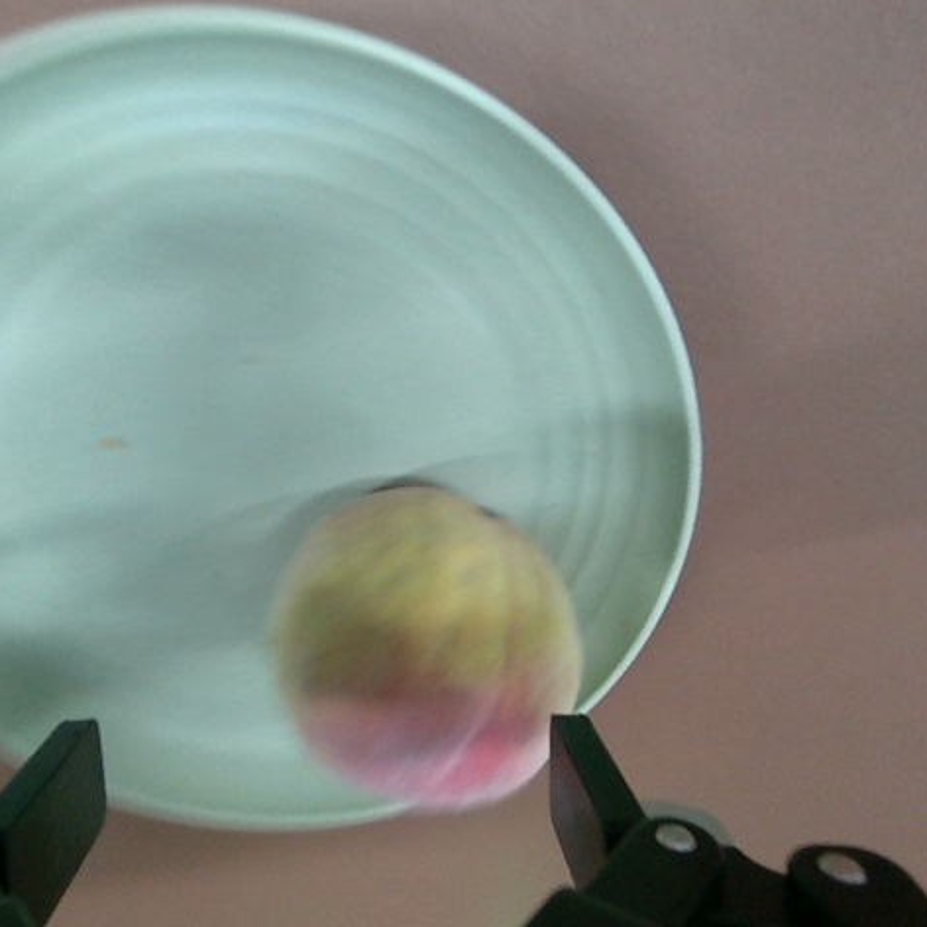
Q: L/R offset to the peach at (427, 643) from the tips?
A: 22 mm to the right or so.
Q: What's the approach-axis offset to the peach at (427, 643) from the fingertips?
A: 6 mm.
Q: Up or down in the image to point at the peach at (427, 643)?
A: Up, toward the peach at (427, 643).
Q: Along the gripper's forward direction, how far do the fingertips have left to the pale green plate at (165, 279)?
A: Approximately 36 mm.
Q: Which horizontal and vertical shift centers the end effector on the pale green plate at (165, 279)?
A: About 41 mm to the left and 101 mm up.
